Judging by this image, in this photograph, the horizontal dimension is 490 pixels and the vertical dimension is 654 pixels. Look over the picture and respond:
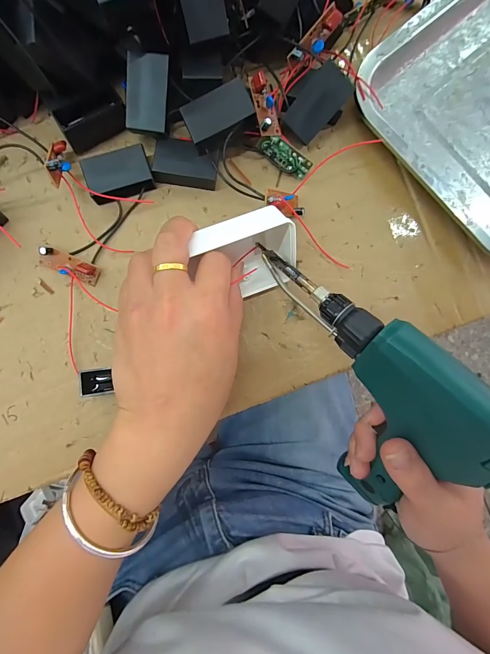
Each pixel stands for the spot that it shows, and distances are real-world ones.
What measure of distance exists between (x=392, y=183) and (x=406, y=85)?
0.283 ft

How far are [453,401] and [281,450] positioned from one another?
0.272 m

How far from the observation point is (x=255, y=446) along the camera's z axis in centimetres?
40.9

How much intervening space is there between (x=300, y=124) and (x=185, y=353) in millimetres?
194

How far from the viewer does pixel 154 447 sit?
0.572ft

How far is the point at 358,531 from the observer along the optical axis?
37.3 centimetres

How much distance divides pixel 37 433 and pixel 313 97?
31.7 cm

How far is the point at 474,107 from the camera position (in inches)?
10.42

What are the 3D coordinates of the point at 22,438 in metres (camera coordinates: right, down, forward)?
(-0.162, 0.080, 0.223)

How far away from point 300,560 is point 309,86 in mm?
391

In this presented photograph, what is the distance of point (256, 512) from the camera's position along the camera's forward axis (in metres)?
0.333

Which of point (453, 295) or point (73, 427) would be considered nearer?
point (73, 427)

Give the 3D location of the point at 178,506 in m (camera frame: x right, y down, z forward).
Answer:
(-0.075, 0.198, 0.354)

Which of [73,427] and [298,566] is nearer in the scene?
[73,427]

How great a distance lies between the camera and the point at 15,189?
22.8 cm

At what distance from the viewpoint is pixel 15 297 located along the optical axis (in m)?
0.226

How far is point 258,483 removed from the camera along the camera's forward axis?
0.382 metres

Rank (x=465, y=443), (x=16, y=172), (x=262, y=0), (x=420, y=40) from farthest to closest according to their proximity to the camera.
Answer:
(x=420, y=40) → (x=16, y=172) → (x=262, y=0) → (x=465, y=443)

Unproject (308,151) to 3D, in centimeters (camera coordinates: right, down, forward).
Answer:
(5.1, -14.4, 25.2)

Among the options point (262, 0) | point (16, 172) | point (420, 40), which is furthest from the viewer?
point (420, 40)

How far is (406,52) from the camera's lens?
0.828 feet

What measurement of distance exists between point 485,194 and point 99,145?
12.48 inches

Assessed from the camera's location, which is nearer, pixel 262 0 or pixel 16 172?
pixel 262 0
